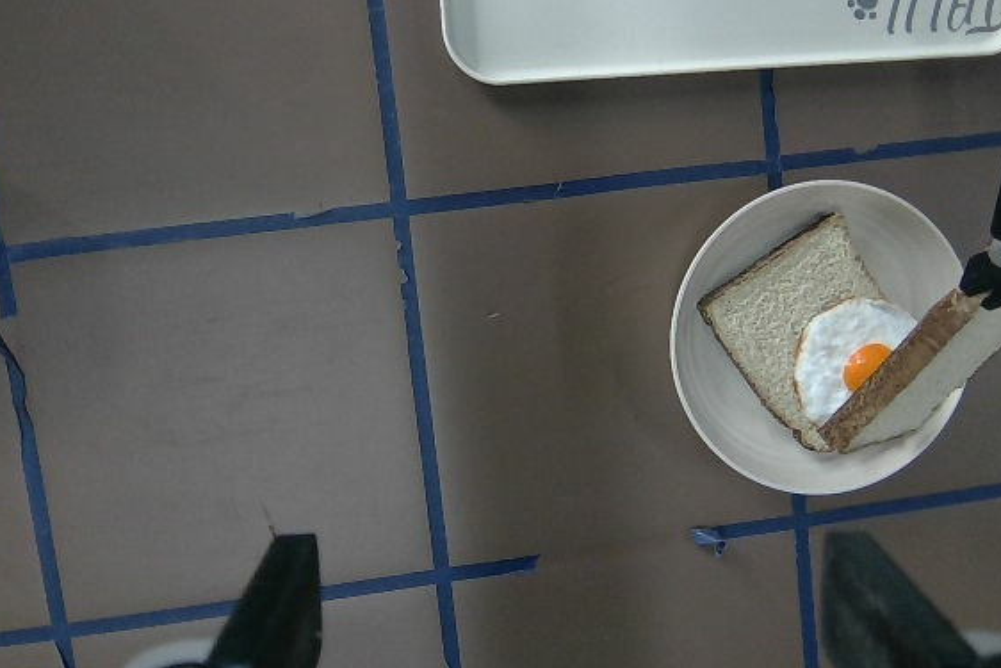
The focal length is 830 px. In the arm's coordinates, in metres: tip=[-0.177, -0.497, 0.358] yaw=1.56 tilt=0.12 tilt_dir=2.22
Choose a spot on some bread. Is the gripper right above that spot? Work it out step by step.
Bread: pixel (960, 334)
Where the gripper would land: (470, 327)
Offset right in the image: about 0.243 m
Offset up in the image: about 0.004 m
Image right, in the arm's axes = (cos(yaw), sin(yaw)) = (cos(1.56), sin(1.56)) = (0.011, 1.000)
Image up, in the arm's axes = (-sin(yaw), cos(yaw)) = (-1.000, 0.011)
Move = offset right * image right + offset up * image up = 0.243 * (0.011, 1.000) + 0.004 * (-1.000, 0.011) = (-0.001, 0.243) m
New position = tip + move = (-0.177, -0.497) + (-0.001, 0.243) = (-0.178, -0.254) m
Distance to move = sqrt((-0.001)^2 + 0.243^2) = 0.243 m
Lined up (within 0.02 m)? 0.243 >= 0.02, so no
